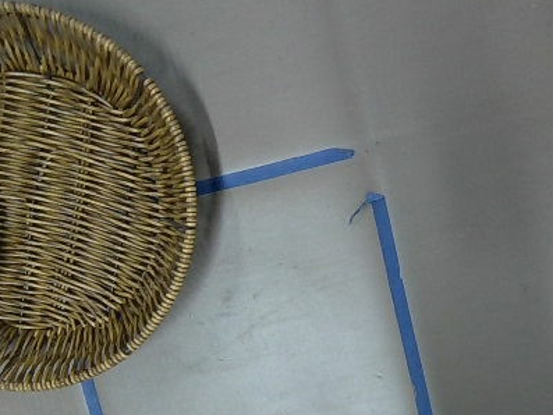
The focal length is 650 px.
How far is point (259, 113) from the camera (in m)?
0.44
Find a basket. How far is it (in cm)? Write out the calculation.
Pixel: (39, 127)
Opposite edges: (52, 11), (52, 387)
Span in the image = 387 − 11 = 376 px
Physical span ≈ 24.3 cm
Distance from the camera = focal length × physical span ÷ span in the image = 650 × 24.3 ÷ 376 = 42.0 cm
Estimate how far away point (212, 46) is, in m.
0.43
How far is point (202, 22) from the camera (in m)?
0.43
